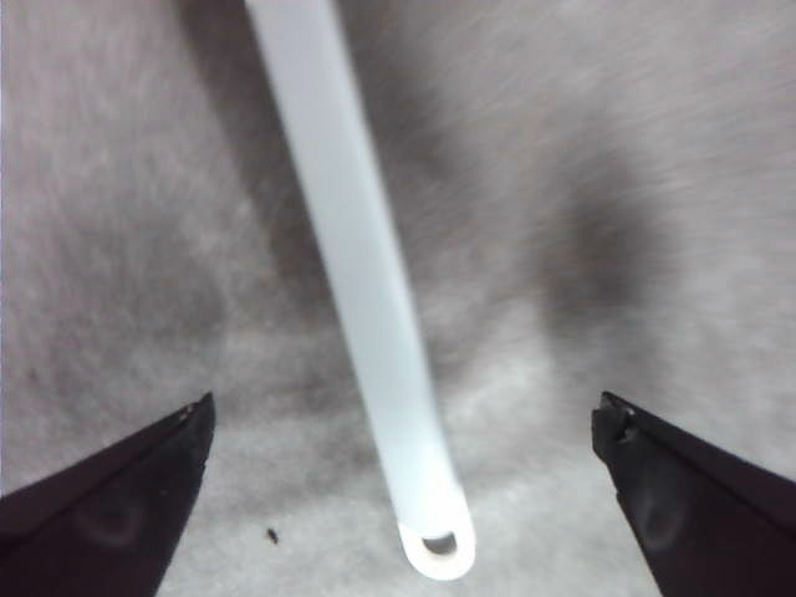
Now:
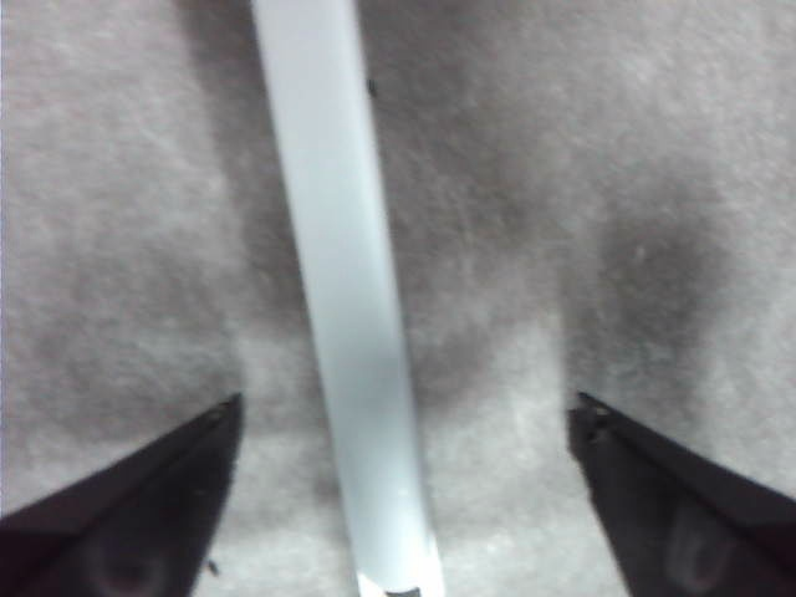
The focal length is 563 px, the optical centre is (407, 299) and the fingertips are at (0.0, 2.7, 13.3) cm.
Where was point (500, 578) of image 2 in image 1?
[521, 521]
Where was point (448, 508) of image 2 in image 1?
[470, 464]
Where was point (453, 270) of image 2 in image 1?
[452, 259]
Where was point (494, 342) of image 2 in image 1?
[492, 318]
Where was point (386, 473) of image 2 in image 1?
[416, 437]
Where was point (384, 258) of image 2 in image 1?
[394, 253]
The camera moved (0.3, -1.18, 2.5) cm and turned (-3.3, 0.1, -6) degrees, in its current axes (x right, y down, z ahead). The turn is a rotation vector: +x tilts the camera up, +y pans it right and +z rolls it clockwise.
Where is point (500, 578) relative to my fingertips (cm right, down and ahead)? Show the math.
Match in image 1: (521, 521)
Lens distortion: small
Corrected for the turn = (521, 521) rotated by (3.3, -0.1, 6) degrees = (496, 495)
Shift in y = 495 - 578 = -83 px
Pixels from centre = 495 - 299 = 196 px
Depth = (focal length · move down - pixels from centre · move ahead) / shift = (563 · (-1.18) - 196 · 2.5) / (-83) = (-664.34 - 490) / (-83) = -1154.34 / (-83) = 13.9 cm
Right of the camera = (x - centre x) · depth / focal length = (500 - 407) · 13.9 / 563 = 2.3 cm
Down from the camera = (y - centre y) · depth / focal length = (578 - 299) · 13.9 / 563 = 6.9 cm
From the fingertips = (right, down, depth) - fingertips = (2.3, 6.9, 13.9) - (0.0, 2.7, 13.3) = (2.3, 4.2, 0.6) cm
Would closing now pinch that exact spot? no
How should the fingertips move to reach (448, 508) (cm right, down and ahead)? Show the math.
Match in image 1: (470, 464)
Lens distortion: small
Corrected for the turn = (470, 464) rotated by (3.3, -0.1, 6) degrees = (452, 435)
Shift in y = 435 - 508 = -73 px
Pixels from centre = 435 - 299 = 136 px
Depth = (focal length · move down - pixels from centre · move ahead) / shift = (563 · (-1.18) - 136 · 2.5) / (-73) = (-664.34 - 340) / (-73) = -1004.34 / (-73) = 13.8 cm
Right of the camera = (x - centre x) · depth / focal length = (448 - 407) · 13.8 / 563 = 1.0 cm
Down from the camera = (y - centre y) · depth / focal length = (508 - 299) · 13.8 / 563 = 5.1 cm
From the fingertips = (right, down, depth) - fingertips = (1.0, 5.1, 13.8) - (0.0, 2.7, 13.3) = (1.0, 2.4, 0.5) cm
Would closing now pinch that exact spot? no
